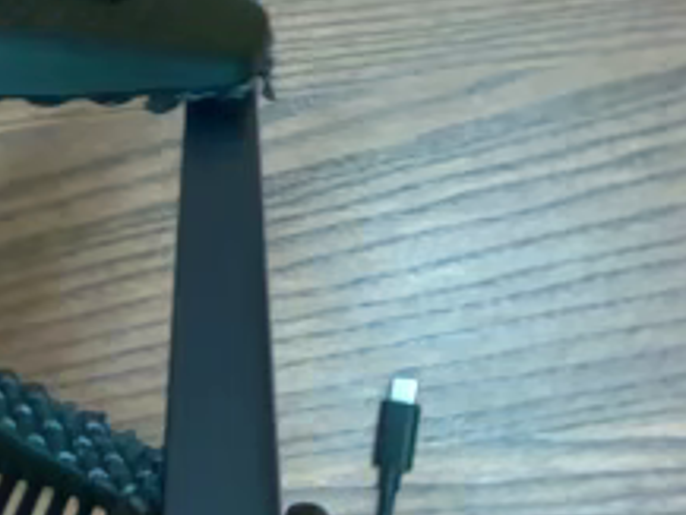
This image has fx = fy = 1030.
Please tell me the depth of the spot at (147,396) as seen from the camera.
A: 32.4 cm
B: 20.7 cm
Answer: A
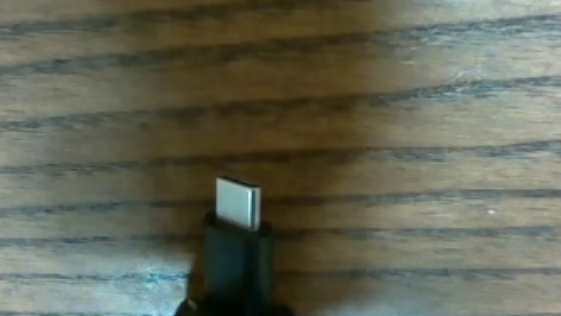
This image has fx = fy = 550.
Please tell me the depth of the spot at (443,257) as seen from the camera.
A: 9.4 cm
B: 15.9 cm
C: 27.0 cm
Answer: A
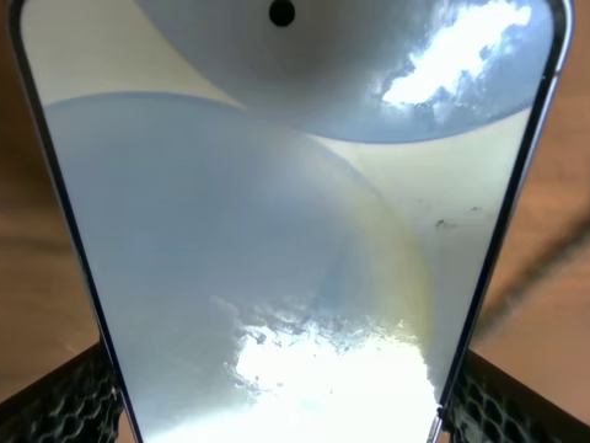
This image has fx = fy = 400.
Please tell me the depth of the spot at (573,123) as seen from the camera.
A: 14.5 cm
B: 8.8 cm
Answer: B
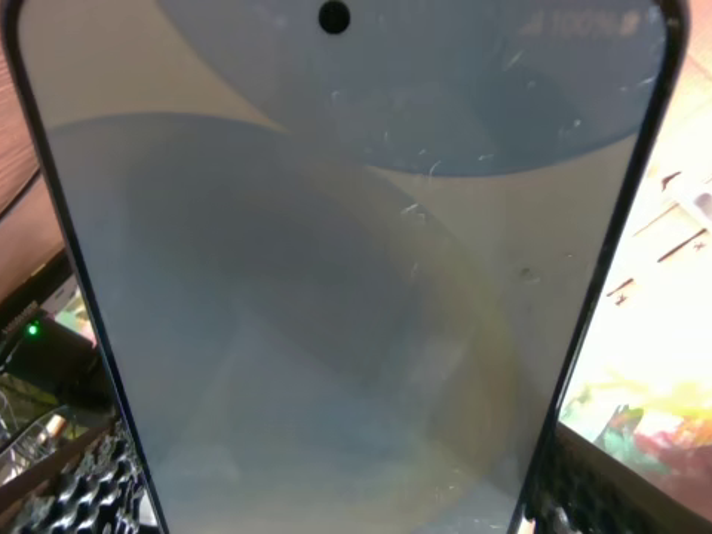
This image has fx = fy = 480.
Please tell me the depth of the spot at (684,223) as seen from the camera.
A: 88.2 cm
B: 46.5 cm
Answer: A
